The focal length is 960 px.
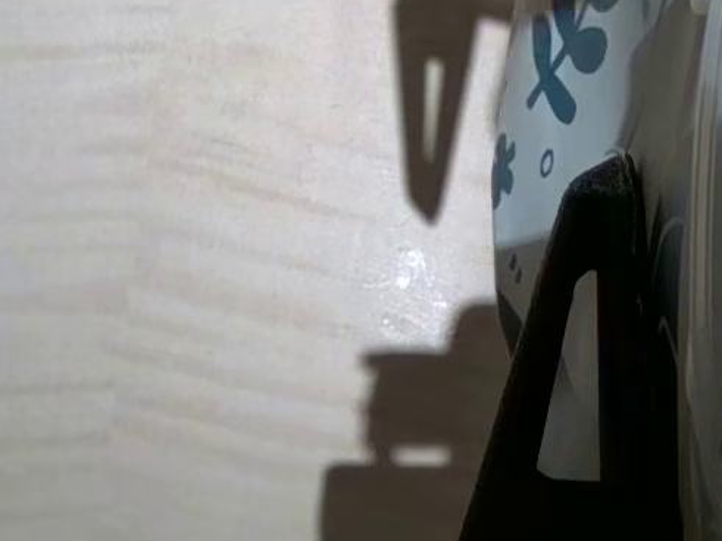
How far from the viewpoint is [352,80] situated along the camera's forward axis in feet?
0.904

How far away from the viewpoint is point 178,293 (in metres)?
0.277

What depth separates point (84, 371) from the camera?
27.8cm

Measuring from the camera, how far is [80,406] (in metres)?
0.278

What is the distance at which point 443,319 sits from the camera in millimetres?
269

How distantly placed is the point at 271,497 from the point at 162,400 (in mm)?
40

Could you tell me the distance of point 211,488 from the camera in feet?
0.894

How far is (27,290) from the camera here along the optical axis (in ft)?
0.924

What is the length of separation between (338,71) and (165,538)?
0.136 metres

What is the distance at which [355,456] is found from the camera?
0.883 ft

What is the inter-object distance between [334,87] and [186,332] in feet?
0.261

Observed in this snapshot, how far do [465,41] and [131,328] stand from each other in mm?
123

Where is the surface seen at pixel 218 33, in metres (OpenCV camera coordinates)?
(-0.039, -0.068, 0.281)

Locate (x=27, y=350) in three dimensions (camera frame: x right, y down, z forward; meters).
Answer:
(-0.087, 0.021, 0.281)

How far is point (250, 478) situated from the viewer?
0.891 ft

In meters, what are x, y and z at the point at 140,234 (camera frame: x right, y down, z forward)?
(-0.058, -0.011, 0.279)

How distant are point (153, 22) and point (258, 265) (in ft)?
0.248

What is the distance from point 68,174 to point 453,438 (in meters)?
0.129
